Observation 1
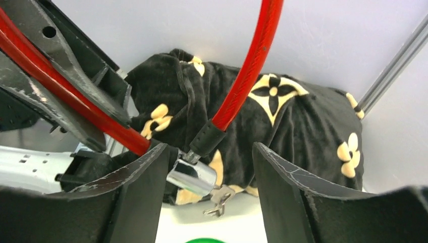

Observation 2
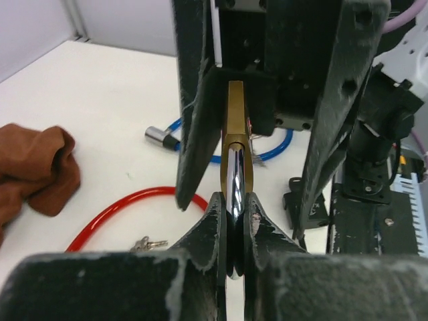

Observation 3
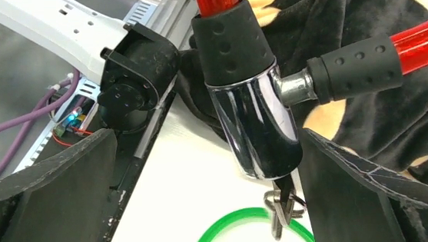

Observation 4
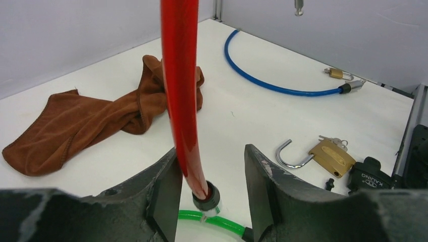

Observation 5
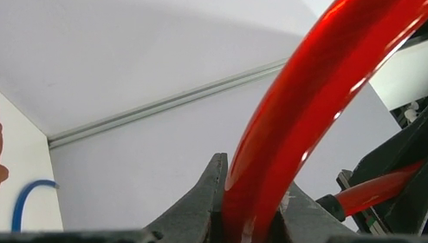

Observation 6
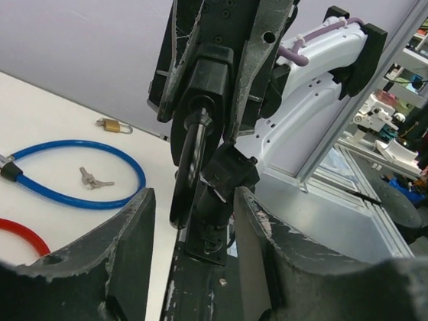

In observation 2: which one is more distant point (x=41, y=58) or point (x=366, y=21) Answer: Point (x=41, y=58).
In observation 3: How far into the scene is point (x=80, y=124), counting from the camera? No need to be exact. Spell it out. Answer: Four hundred thirty-one millimetres.
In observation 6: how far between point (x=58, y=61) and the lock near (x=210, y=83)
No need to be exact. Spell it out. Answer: Seven hundred thirty-six millimetres.
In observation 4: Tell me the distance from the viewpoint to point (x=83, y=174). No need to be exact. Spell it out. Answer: Three hundred fifty-six millimetres.
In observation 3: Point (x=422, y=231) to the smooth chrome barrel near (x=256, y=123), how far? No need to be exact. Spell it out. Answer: Fifty-four millimetres.
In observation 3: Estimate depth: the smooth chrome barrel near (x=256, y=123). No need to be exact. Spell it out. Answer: One hundred six millimetres.
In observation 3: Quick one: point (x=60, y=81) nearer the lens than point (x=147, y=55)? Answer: Nope.
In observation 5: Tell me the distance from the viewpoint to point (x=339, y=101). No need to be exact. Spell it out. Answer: Sixty-eight millimetres.
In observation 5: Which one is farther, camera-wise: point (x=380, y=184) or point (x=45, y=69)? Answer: Point (x=45, y=69).
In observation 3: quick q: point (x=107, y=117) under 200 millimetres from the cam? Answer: Nope.
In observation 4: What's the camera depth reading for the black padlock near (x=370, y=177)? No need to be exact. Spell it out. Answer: Three hundred fifty-two millimetres.
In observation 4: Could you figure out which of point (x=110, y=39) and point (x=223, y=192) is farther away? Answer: Point (x=110, y=39).
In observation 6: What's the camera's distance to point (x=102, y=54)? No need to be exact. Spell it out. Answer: Seven hundred fifty-two millimetres.
